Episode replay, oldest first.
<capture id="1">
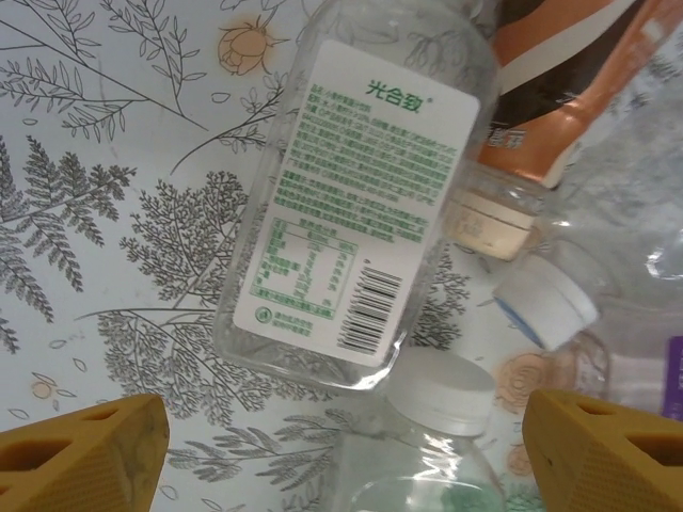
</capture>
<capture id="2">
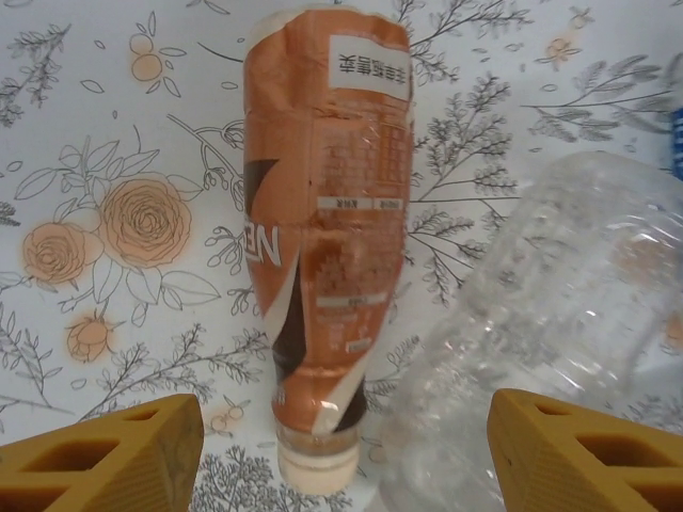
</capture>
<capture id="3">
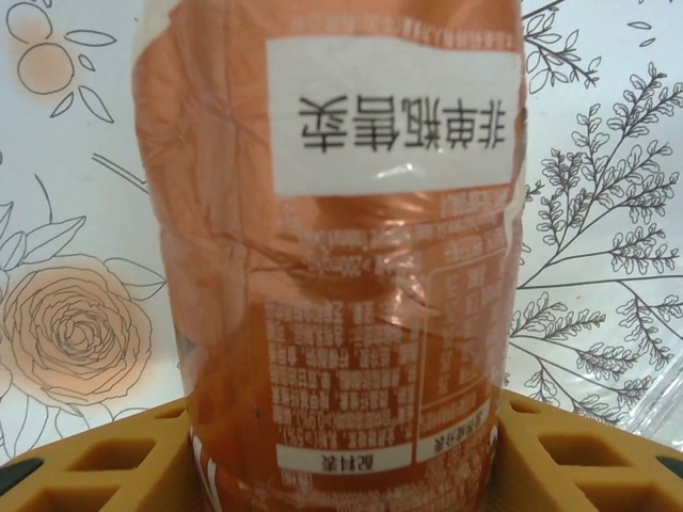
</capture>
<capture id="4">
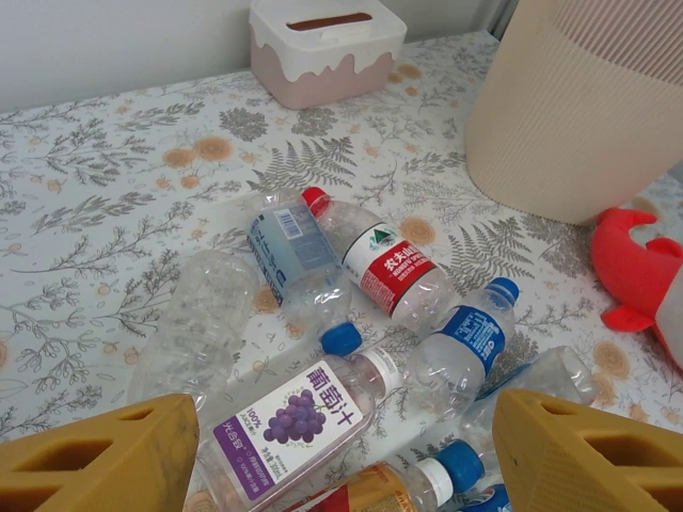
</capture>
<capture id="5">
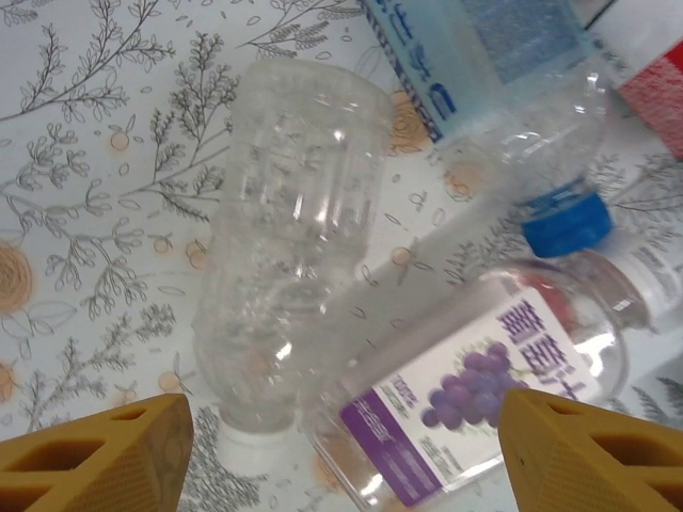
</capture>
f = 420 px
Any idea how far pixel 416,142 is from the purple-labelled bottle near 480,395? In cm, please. 11.6 cm.
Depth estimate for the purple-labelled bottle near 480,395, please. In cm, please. 16.8 cm.
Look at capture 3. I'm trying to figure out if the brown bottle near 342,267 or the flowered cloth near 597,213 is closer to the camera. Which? The brown bottle.
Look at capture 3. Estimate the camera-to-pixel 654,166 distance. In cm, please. 10.8 cm.
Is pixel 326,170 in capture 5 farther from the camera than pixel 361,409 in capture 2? Yes.
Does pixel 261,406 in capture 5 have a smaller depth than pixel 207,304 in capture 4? Yes.
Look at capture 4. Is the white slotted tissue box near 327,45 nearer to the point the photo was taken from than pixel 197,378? No.
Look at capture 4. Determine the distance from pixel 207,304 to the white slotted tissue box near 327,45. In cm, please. 34.2 cm.
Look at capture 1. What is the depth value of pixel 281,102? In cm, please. 16.3 cm.
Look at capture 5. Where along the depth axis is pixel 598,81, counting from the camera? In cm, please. 15.5 cm.
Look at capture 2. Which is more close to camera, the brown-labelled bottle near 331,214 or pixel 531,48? The brown-labelled bottle near 331,214.
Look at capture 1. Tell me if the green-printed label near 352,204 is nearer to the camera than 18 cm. Yes.
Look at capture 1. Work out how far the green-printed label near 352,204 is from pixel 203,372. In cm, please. 10.3 cm.
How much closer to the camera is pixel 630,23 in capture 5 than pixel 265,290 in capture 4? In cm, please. 24.7 cm.
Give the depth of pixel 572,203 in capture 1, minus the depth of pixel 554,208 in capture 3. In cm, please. 7.2 cm.
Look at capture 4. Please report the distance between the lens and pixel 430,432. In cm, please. 34.8 cm.
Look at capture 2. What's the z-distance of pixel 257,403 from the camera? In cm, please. 18.5 cm.
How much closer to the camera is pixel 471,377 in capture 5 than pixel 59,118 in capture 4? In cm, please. 29.3 cm.
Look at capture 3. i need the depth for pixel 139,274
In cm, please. 10.7 cm.
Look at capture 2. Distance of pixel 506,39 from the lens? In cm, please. 18.0 cm.
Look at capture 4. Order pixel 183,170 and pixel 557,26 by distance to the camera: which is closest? Pixel 557,26.
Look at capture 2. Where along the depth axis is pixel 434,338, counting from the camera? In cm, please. 18.4 cm.
